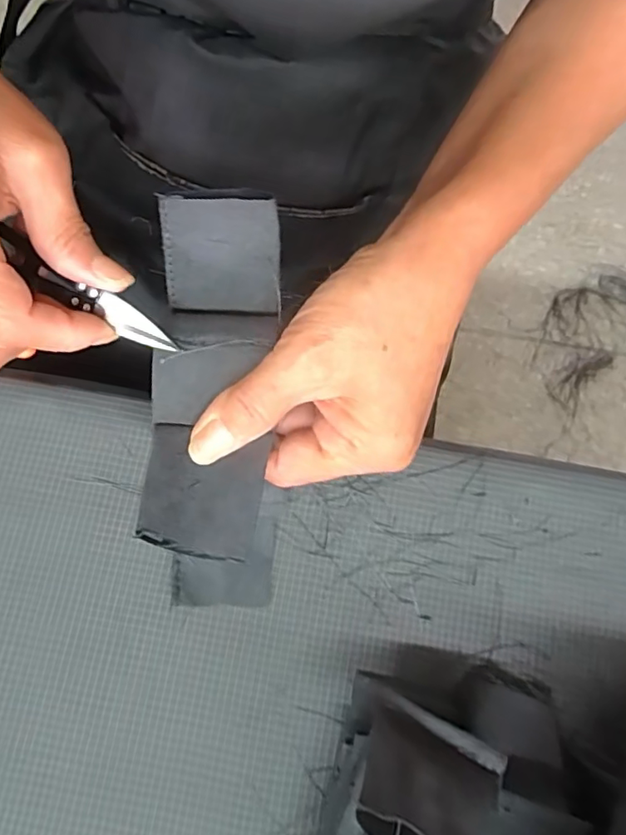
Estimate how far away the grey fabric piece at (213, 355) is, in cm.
20.4
